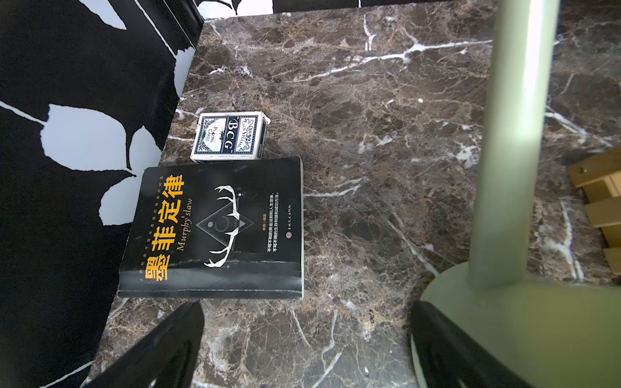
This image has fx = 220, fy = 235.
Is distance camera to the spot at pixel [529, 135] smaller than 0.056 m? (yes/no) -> no
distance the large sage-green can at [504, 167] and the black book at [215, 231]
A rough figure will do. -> 0.26 m
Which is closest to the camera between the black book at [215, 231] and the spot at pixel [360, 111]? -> the black book at [215, 231]
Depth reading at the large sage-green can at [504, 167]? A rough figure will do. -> 0.13 m
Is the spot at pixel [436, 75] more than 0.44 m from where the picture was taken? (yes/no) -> no
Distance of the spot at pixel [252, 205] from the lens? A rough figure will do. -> 0.25 m
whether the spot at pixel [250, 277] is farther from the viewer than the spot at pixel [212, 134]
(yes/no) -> no
